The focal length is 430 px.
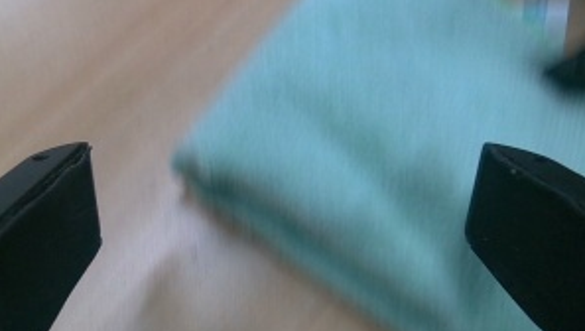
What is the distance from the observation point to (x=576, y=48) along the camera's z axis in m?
0.147

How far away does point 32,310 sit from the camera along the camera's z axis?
0.069m

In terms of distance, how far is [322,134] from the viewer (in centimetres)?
12.9

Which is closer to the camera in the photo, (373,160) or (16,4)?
(373,160)

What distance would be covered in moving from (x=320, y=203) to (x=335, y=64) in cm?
4.6

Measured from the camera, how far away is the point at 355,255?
129 millimetres

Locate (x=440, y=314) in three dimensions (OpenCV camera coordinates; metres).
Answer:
(0.041, 0.042, 0.124)

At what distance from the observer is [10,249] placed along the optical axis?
0.063 meters

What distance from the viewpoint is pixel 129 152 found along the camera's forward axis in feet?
0.470

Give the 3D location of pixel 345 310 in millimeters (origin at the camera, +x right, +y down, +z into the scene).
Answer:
(16, 43, 129)

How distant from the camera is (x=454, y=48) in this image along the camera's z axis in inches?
5.95

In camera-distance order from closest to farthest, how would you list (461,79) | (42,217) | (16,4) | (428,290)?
(42,217)
(428,290)
(461,79)
(16,4)

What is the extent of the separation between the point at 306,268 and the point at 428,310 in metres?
0.037

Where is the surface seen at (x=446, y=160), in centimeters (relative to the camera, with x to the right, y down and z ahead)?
(4.4, -0.1, 12.7)

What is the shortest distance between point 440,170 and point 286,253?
2.03 inches

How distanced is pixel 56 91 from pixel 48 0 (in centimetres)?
4.7

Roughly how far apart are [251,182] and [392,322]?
0.059 meters

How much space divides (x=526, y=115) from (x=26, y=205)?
0.142 metres

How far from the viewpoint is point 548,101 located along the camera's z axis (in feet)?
0.489

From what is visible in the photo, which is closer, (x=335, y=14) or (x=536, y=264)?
(x=536, y=264)

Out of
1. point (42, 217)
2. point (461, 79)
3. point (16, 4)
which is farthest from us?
point (16, 4)

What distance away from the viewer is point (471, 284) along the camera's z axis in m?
0.113

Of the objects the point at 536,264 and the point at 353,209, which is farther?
the point at 353,209
